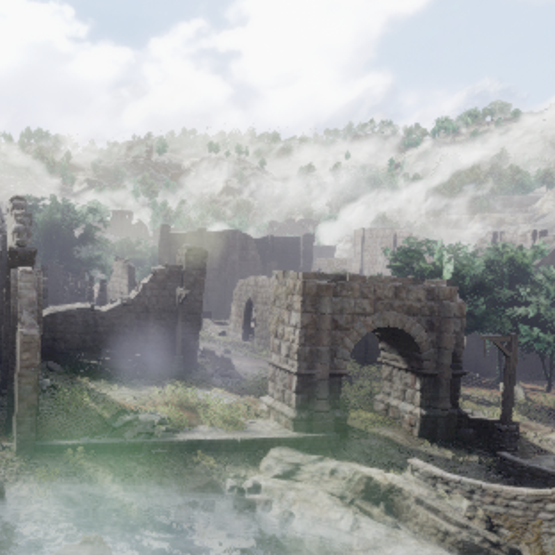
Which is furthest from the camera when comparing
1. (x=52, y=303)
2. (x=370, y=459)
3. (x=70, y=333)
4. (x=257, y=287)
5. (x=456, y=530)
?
(x=52, y=303)

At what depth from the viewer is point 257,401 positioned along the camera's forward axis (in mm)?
25713

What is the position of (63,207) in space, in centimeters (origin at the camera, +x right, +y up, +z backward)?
(-2245, 725, -5662)

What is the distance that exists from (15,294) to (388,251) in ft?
76.9

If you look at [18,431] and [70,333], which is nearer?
[18,431]

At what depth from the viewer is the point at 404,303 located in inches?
949

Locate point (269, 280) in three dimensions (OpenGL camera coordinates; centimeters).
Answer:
(-94, -34, -4749)

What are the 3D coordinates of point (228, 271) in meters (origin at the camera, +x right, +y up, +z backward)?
(-6.77, 0.64, -74.63)

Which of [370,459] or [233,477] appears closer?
[233,477]

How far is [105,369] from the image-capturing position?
25.7 meters

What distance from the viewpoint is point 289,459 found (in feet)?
64.0

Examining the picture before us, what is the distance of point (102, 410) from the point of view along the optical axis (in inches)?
814

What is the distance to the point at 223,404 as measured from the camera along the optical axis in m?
24.1

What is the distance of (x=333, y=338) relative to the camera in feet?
74.7

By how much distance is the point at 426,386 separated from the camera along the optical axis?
2469 cm

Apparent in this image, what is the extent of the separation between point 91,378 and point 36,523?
1222 cm

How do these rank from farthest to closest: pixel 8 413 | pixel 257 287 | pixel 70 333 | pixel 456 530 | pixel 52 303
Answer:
pixel 52 303
pixel 257 287
pixel 70 333
pixel 8 413
pixel 456 530

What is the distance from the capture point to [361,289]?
23.2 meters

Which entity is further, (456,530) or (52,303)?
(52,303)

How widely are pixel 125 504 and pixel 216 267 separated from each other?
5981cm

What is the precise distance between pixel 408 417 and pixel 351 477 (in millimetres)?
7390

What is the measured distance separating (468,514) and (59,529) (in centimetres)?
1120

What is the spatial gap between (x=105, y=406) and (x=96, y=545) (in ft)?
28.7
